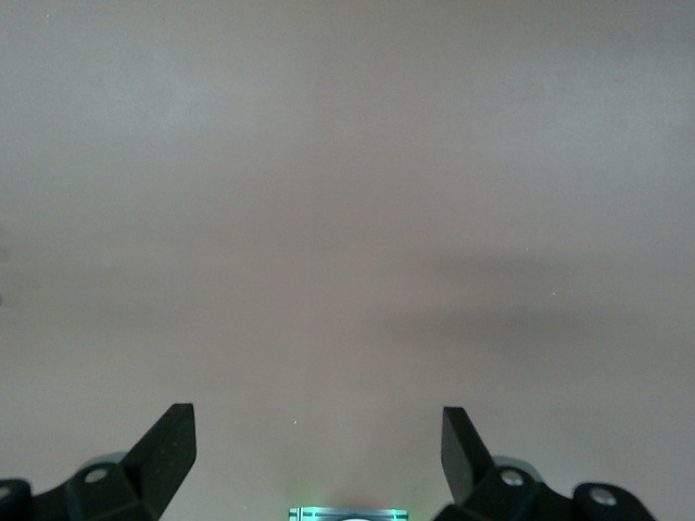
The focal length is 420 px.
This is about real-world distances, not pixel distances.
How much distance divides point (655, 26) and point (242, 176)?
21.61 inches

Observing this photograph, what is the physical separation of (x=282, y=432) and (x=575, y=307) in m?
0.472

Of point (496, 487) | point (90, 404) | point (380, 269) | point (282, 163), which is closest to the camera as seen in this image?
point (496, 487)

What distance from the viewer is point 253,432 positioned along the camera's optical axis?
0.642 meters

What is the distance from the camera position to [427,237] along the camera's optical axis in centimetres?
57.4

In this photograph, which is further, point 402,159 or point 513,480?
point 402,159

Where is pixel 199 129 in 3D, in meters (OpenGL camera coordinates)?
(-0.193, 0.169, -0.534)

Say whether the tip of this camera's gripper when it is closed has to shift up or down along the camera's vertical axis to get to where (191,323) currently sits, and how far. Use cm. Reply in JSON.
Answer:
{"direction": "down", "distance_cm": 2.8}

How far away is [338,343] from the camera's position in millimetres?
609

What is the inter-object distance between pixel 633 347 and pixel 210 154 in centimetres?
66.4

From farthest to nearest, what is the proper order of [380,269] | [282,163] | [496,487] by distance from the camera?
[380,269]
[282,163]
[496,487]

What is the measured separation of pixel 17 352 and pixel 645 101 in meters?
0.928

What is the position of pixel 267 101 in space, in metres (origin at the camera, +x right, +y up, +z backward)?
(-0.104, 0.203, -0.528)

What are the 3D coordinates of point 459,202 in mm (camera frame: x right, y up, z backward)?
(147, 80, -564)

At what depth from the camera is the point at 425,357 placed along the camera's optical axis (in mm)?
617

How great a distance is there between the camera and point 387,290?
0.591 m

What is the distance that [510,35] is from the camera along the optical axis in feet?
1.690

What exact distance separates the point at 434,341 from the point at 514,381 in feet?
0.461

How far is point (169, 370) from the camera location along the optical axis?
0.614 metres

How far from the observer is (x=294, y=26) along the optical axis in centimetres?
50.8

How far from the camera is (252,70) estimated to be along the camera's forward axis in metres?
0.518

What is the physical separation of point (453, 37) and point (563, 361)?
0.479 metres

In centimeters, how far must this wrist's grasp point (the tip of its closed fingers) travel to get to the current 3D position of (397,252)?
42.8

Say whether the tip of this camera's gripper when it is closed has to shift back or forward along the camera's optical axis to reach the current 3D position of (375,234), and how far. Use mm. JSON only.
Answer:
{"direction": "forward", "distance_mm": 408}

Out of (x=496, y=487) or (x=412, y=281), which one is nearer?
(x=496, y=487)

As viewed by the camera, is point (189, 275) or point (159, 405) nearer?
point (189, 275)

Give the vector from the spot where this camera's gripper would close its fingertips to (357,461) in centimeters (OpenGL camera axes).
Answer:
(2.3, -25.5, -49.4)
